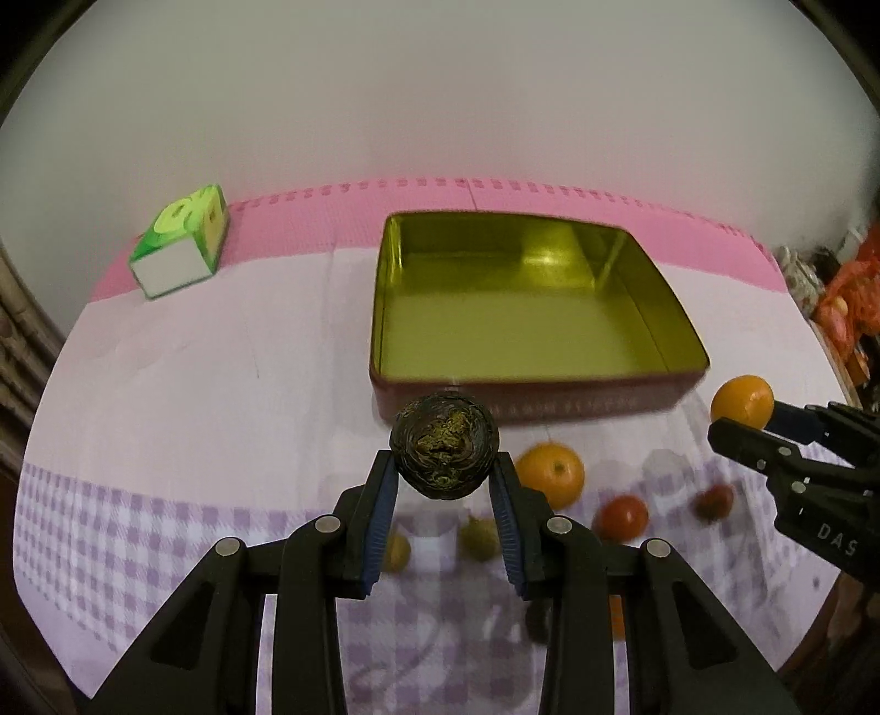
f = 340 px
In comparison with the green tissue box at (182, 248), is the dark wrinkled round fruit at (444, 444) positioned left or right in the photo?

right

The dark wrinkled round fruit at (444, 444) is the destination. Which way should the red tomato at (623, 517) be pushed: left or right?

left

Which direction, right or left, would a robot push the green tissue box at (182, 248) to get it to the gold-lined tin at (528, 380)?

right

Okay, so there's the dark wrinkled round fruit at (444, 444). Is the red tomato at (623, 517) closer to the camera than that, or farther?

farther

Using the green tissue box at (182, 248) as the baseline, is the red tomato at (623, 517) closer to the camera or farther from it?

closer

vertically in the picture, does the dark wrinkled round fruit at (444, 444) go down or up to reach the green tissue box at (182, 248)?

up

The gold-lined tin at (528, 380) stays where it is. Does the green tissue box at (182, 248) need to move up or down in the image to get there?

down

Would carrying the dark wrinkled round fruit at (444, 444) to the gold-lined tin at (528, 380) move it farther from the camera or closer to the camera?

farther

